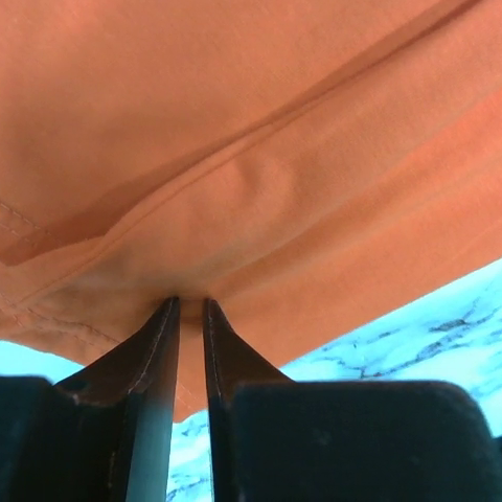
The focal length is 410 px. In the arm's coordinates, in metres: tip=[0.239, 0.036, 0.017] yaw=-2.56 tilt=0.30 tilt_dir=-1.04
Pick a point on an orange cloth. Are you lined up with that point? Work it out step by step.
Orange cloth: pixel (304, 162)
Going straight down, the gripper lands at: (191, 307)
Error right in the picture ≈ 0.033 m
Error up in the picture ≈ 0.056 m
Picture right, in the arm's axes = (cos(yaw), sin(yaw)) = (cos(-2.56), sin(-2.56)) = (-0.836, -0.549)
Picture up, in the arm's axes = (-sin(yaw), cos(yaw)) = (0.549, -0.836)
Move = error right × picture right + error up × picture up = 0.033 × (-0.836, -0.549) + 0.056 × (0.549, -0.836) = (0.003, -0.065) m
Goal = tip + move = (0.239, 0.036) + (0.003, -0.065) = (0.242, -0.029) m
Distance to move = √(0.003² + (-0.065)²) = 0.065 m
Lined up (within 0.02 m)? 0.065 ≥ 0.02, so no
